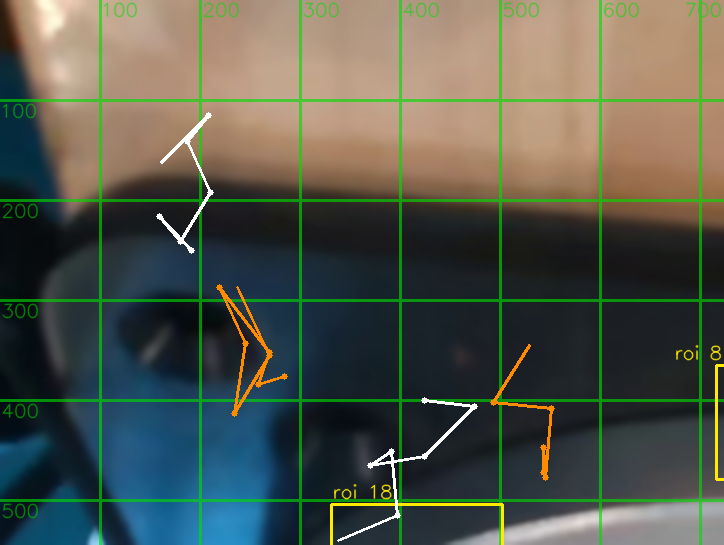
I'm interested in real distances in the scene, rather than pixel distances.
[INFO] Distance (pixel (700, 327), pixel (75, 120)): 2.0 inches
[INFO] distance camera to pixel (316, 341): 5.5 inches
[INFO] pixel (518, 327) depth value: 5.3 inches
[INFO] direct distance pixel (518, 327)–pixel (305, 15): 1.2 inches
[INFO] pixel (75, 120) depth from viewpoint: 5.2 inches
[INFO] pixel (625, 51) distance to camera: 4.7 inches
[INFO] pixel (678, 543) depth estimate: 5.3 inches
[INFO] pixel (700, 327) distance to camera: 5.1 inches
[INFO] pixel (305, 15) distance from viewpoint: 4.8 inches
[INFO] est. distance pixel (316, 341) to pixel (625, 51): 1.5 inches
